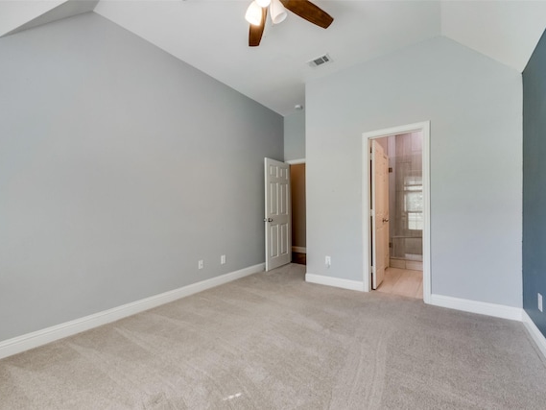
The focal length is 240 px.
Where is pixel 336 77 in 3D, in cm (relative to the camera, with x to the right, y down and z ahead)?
(89, -179, 337)

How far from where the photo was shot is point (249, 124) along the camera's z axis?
4117 millimetres

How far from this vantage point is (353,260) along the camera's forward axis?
322 centimetres

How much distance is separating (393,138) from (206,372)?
5.00 m

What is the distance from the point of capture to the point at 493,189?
2.38 meters

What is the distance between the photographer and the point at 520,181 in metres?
2.27

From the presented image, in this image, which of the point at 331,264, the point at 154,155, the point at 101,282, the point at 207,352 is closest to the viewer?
the point at 207,352

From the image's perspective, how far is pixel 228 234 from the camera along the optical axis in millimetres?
3723

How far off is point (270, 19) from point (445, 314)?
137 inches

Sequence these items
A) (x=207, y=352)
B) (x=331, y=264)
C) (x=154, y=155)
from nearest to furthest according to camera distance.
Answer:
(x=207, y=352), (x=154, y=155), (x=331, y=264)

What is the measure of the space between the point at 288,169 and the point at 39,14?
12.0 feet

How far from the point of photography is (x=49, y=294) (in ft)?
6.88

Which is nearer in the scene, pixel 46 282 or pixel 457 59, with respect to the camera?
pixel 46 282

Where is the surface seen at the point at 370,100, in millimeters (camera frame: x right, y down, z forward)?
(1272, -1356, 3101)

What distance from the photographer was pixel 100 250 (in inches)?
94.4

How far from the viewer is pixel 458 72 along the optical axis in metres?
2.56

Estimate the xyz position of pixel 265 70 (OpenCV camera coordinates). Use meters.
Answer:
(-0.10, -1.86, 3.34)

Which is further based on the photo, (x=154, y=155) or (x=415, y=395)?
(x=154, y=155)

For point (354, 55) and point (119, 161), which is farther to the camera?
point (354, 55)

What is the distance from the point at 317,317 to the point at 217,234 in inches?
71.7

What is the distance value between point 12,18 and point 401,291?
15.1 ft

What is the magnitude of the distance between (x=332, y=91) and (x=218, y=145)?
1811 mm

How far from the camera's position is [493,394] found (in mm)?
1397
